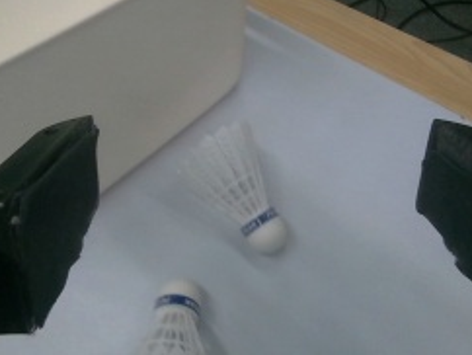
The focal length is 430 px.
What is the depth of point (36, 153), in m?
0.07
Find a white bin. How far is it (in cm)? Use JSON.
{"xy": [8, 16], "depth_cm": 35.7}
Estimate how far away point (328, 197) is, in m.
0.30
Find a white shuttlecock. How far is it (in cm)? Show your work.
Pixel: (221, 168)
Edges: (210, 135), (251, 247)
Size in the image = √((251 − 210)² + (247 − 135)²) = 119 px
Actual size ≈ 7.4 cm
Distance from the camera = focal length × actual size / size in the image = 430 × 7.4 / 119 = 26.7 cm
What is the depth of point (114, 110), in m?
0.25
